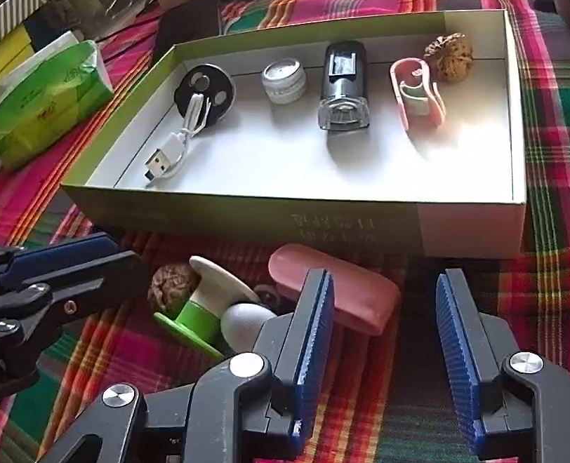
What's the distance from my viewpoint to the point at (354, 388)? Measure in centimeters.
About 14.9 cm

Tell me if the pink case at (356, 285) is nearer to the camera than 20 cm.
Yep

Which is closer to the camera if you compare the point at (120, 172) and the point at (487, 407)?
The point at (487, 407)

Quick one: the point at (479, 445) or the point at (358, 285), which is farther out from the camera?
The point at (358, 285)

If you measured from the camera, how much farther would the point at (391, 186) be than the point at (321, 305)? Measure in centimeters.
About 9.1 cm

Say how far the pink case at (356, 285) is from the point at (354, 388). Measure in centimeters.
About 3.8 cm

